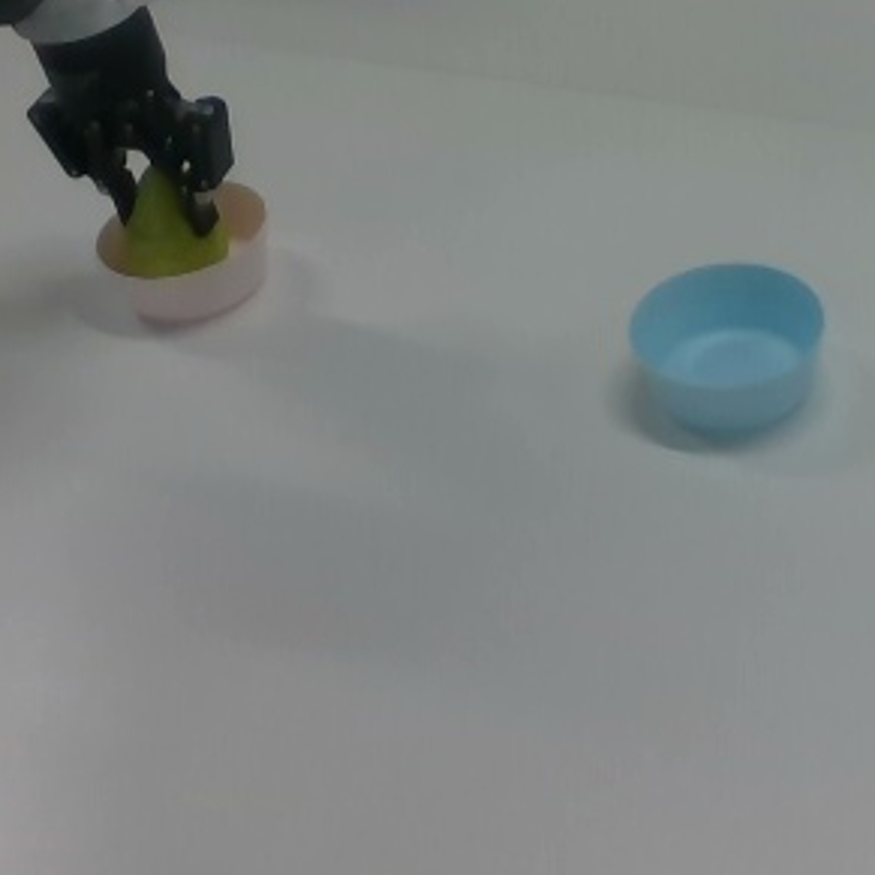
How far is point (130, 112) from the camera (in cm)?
117.7
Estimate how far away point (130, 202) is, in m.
1.255
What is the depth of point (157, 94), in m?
1.164
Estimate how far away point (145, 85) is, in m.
1.154
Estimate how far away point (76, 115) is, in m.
1.197
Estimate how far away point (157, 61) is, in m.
1.163
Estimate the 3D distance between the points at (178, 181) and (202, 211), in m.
0.031
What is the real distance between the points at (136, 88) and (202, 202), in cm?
10.3
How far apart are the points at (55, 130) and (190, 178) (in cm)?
9.8
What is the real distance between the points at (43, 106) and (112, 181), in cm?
6.9
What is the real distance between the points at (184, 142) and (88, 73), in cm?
9.6
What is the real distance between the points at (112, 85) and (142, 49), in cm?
3.0
